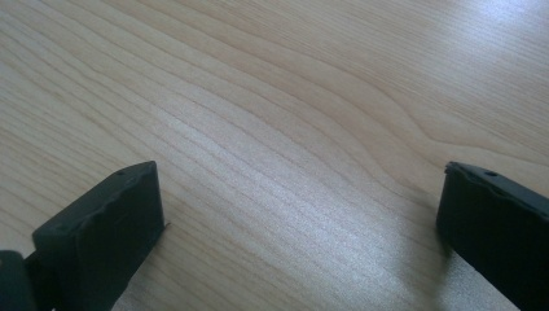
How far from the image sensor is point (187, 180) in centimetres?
10.3

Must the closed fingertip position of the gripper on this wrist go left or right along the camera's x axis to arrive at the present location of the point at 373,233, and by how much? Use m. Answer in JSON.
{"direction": "right", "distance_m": 0.025}

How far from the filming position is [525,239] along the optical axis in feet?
0.201

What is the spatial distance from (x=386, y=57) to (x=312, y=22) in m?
0.041

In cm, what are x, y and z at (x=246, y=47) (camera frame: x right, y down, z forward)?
(-1.3, -5.2, 13.3)

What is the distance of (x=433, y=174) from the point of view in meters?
0.104

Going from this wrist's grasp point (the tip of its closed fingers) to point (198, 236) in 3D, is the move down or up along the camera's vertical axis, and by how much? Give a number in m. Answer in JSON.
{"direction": "down", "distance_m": 0.019}

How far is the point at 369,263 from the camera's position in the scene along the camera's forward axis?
0.090 metres

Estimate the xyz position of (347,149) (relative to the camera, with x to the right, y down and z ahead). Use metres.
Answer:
(0.029, -0.003, 0.109)

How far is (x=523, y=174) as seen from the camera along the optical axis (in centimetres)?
10.4

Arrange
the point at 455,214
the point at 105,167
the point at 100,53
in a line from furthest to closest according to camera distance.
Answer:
the point at 100,53, the point at 105,167, the point at 455,214

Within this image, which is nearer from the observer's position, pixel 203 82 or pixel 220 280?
pixel 220 280

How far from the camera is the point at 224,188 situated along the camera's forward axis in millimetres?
102

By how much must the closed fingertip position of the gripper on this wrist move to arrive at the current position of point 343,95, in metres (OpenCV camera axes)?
(0.021, -0.034, 0.008)

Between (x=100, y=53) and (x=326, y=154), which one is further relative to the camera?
(x=100, y=53)

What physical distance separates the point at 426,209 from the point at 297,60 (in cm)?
8.2

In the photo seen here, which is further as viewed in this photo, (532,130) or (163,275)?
(532,130)

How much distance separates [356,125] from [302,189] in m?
0.036

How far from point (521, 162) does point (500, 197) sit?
5.8 cm

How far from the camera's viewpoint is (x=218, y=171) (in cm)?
10.5

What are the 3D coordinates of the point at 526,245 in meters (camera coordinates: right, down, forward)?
(0.055, 0.020, 0.061)

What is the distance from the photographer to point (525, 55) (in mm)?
131

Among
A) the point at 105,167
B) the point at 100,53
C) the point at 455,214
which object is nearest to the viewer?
the point at 455,214

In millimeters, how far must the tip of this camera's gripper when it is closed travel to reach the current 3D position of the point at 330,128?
24

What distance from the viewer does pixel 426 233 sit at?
0.094m

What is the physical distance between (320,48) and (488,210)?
0.315 feet

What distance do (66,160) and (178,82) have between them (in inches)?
2.10
